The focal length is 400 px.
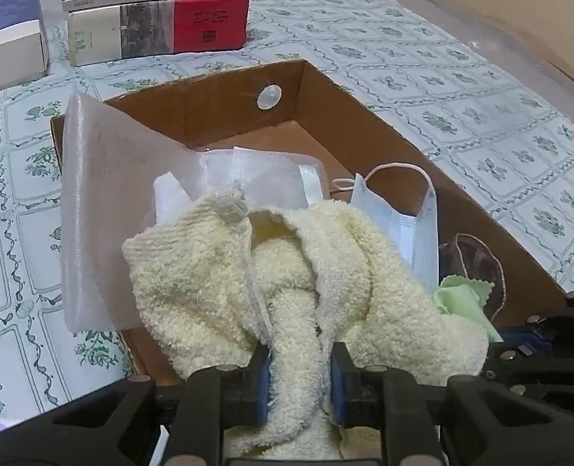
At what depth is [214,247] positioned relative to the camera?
127 millimetres

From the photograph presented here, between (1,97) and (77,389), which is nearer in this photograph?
(77,389)

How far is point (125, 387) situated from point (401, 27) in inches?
31.83

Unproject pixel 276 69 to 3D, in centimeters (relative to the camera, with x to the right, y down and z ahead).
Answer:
(-1.0, -13.5, 31.2)

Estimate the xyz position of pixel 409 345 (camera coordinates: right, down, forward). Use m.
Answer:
(0.042, 0.039, 0.130)

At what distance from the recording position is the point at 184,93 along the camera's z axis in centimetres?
27.7

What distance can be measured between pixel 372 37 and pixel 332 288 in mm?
599

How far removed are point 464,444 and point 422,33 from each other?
0.82 m

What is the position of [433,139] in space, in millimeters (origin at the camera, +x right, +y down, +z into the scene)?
(149, -98, 387)

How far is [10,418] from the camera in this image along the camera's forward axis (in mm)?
148

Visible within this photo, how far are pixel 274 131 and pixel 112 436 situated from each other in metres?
0.30

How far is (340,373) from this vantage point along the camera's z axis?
10.4 centimetres

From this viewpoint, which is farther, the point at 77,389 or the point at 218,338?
the point at 77,389

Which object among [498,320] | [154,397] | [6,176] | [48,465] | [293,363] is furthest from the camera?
[6,176]

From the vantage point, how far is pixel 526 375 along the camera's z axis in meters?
0.13

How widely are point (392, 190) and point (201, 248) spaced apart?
0.649 feet

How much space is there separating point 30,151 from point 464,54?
730mm

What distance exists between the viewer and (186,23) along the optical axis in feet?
1.40

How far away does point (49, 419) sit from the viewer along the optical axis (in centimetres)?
6.5

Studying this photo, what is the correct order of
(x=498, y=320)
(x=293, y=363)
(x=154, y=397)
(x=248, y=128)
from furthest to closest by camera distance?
(x=248, y=128)
(x=498, y=320)
(x=293, y=363)
(x=154, y=397)

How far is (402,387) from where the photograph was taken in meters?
0.09

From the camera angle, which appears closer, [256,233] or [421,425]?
[421,425]

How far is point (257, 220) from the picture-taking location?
0.14m
